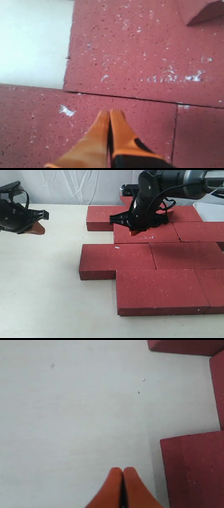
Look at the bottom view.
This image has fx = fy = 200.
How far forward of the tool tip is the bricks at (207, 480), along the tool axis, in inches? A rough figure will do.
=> 4
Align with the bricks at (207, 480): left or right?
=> right
